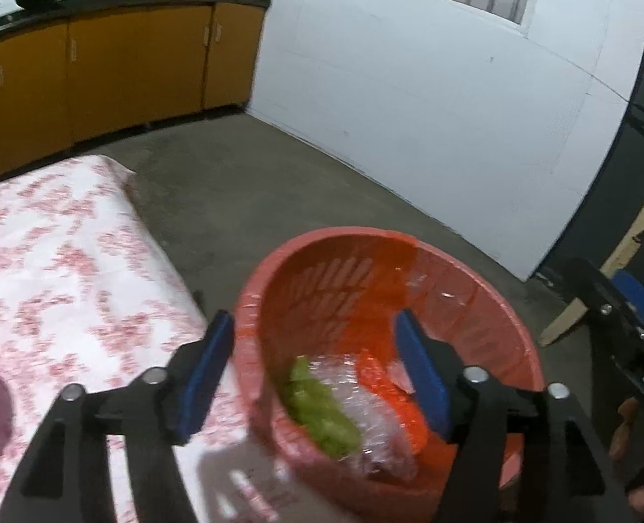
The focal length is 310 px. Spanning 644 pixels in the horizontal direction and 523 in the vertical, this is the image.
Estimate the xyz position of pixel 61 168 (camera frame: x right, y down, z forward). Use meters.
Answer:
(-0.337, -0.113, 0.274)

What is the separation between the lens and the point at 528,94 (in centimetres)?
84.8

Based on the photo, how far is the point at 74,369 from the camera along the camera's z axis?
0.14m

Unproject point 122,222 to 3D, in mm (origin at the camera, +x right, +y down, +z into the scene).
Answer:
(-191, -34, 246)

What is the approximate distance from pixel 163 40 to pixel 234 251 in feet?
3.92

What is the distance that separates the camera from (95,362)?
0.491ft

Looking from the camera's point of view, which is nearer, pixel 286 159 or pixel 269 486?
pixel 269 486

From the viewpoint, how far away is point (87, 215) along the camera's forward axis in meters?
0.23

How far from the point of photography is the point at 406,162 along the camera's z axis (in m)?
1.35

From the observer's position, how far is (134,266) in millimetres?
214

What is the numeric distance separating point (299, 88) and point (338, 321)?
155.1 cm

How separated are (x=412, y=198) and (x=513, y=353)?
1245 mm

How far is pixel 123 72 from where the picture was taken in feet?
3.44

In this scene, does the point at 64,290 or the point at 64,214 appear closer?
the point at 64,290

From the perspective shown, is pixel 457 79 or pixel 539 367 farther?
pixel 457 79

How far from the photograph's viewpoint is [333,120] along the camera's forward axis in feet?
4.91

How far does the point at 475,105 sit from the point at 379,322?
3.597 ft
